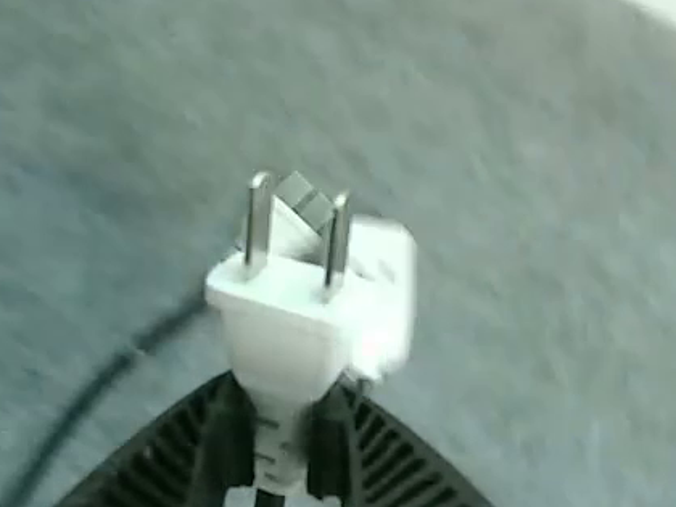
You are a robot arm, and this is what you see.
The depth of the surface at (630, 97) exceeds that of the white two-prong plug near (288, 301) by 232 millimeters.
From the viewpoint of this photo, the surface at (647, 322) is 288 millimeters away.
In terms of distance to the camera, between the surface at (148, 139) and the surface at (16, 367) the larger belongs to the surface at (148, 139).
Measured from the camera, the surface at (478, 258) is 286 millimeters away.
